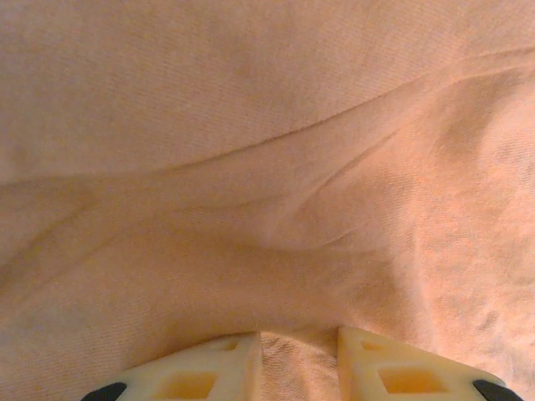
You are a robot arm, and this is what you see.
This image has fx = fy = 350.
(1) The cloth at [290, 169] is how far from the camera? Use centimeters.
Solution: 8.1
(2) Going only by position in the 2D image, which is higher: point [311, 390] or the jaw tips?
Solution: the jaw tips
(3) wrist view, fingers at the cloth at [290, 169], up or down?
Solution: up
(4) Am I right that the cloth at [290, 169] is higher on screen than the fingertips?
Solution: yes
